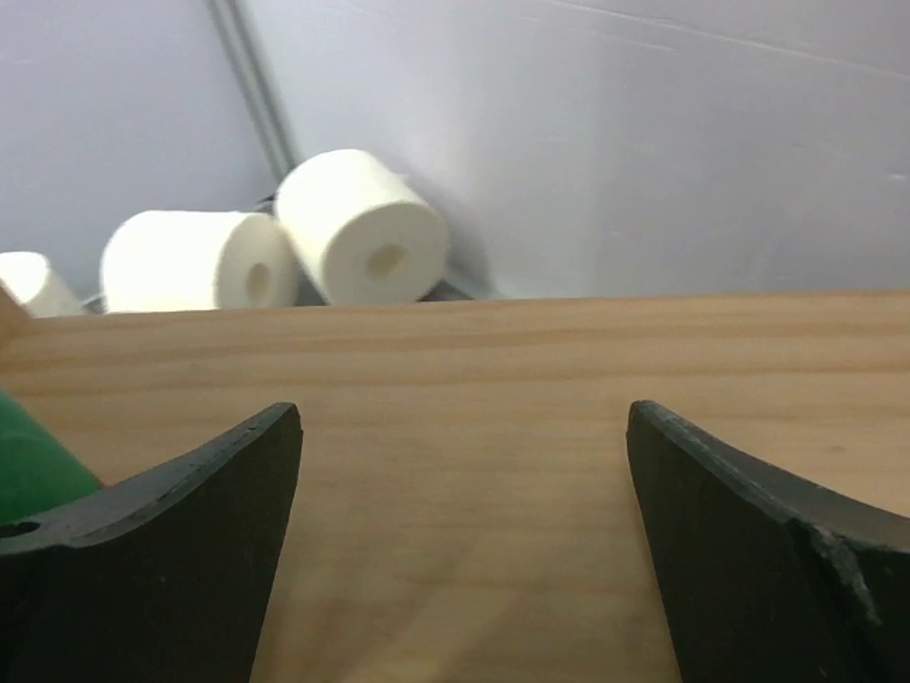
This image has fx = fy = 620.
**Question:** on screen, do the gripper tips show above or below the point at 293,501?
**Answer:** above

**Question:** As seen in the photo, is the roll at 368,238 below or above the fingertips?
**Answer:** above

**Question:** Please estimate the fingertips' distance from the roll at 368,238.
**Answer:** 334 mm

